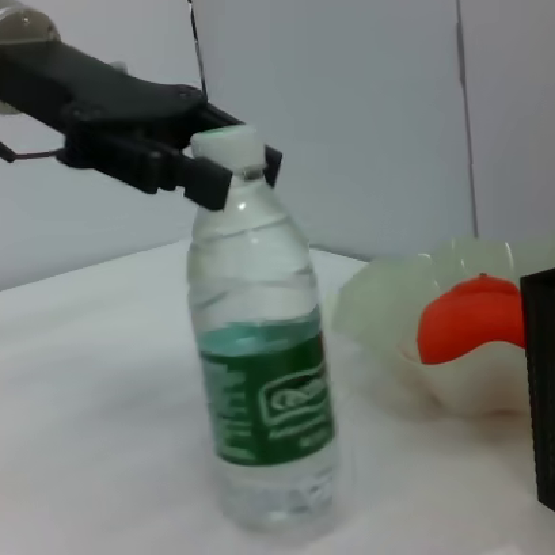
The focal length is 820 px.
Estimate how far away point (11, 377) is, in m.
0.640
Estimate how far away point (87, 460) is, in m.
0.494
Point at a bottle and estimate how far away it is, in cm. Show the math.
Position in the image: (255, 311)
Edges: (226, 129), (290, 527)
Size in pixels = √((290 - 226)² + (527 - 129)²) = 403 px
Real size ≈ 19.0 cm
Distance = focal length · real size / size in pixels = 820 · 19.0 / 403 = 38.7 cm
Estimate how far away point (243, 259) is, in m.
0.365
